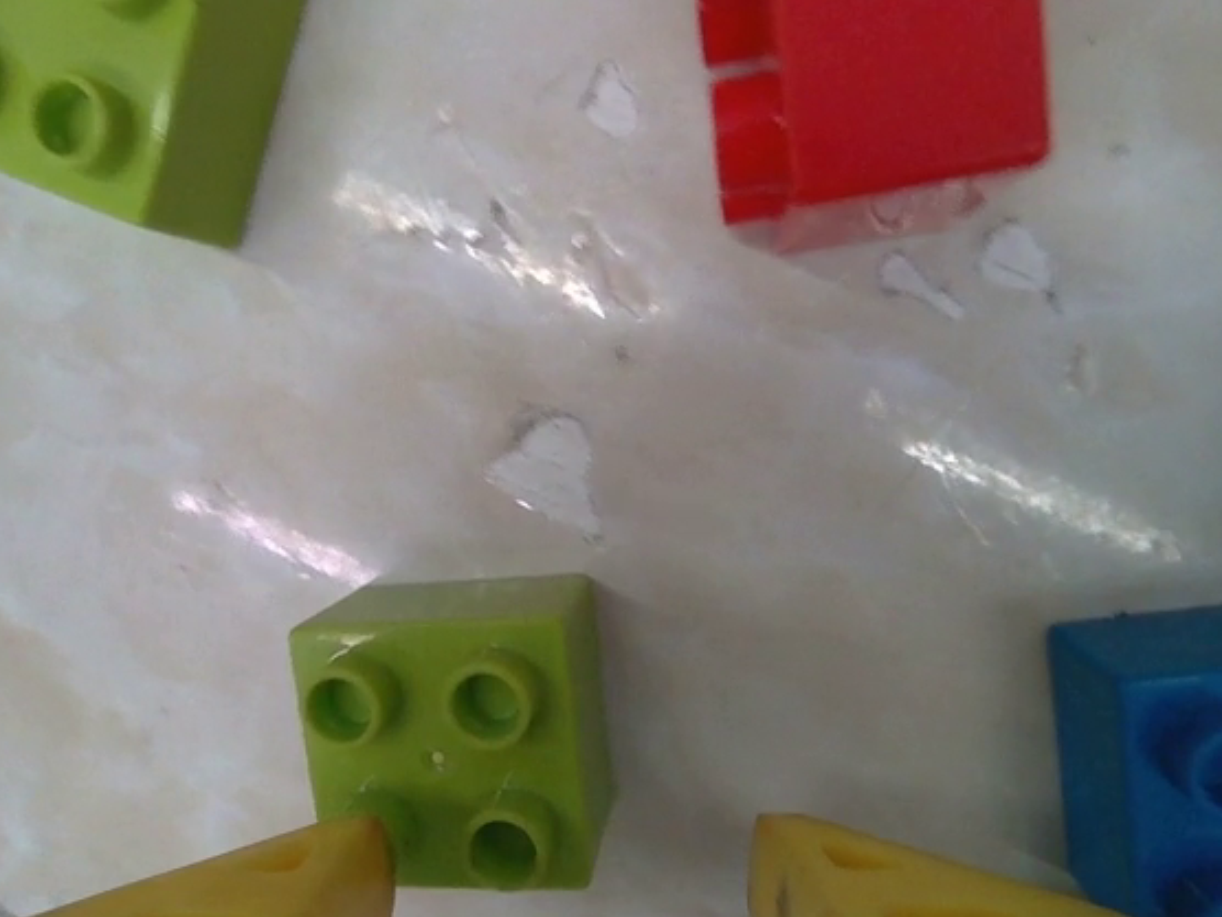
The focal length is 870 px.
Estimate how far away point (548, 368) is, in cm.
10.4
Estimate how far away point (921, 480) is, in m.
0.099
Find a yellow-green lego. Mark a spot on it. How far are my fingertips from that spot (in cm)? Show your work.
Where the fingertips would meet: at (568, 857), depth ~ 9.3 cm
Yellow-green lego: at (449, 731), depth ~ 9.5 cm
Forward = object depth - fingertip depth = 9.5 - 9.3 = 0.2 cm
Right of the fingertips ~ -1.3 cm
Down from the fingertips ~ -1.3 cm
Straight-line distance = sqrt(forward**2 + right**2 + down**2) = sqrt(0.2**2 + (-1.3)**2 + (-1.3)**2) = 1.8 cm
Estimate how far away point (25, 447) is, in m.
0.120
